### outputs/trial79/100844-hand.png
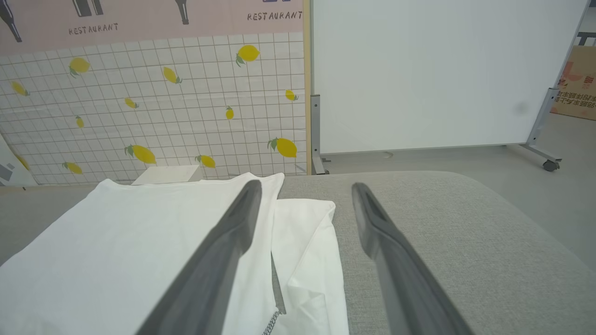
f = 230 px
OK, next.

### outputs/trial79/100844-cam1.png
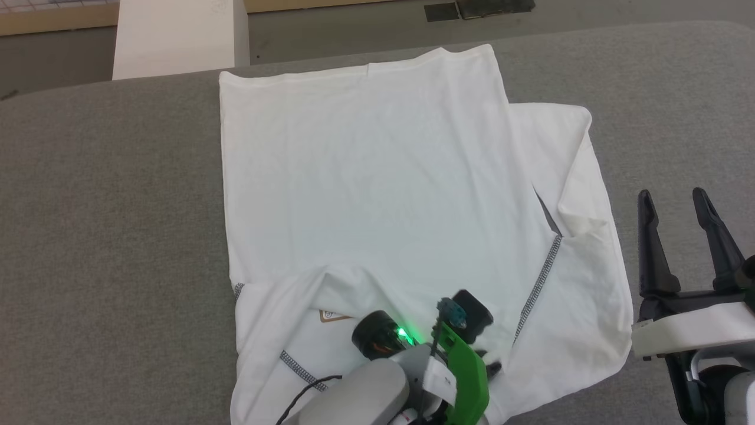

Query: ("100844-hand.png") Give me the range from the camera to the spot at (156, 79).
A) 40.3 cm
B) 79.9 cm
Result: B
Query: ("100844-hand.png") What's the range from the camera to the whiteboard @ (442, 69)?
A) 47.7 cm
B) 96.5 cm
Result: B
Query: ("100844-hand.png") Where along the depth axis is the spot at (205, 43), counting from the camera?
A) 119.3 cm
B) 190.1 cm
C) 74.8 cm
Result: C
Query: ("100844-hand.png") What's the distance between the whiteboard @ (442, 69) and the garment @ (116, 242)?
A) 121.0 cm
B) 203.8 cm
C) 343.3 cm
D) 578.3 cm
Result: A
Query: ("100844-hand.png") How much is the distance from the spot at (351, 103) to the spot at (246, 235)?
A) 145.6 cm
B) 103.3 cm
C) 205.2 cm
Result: B
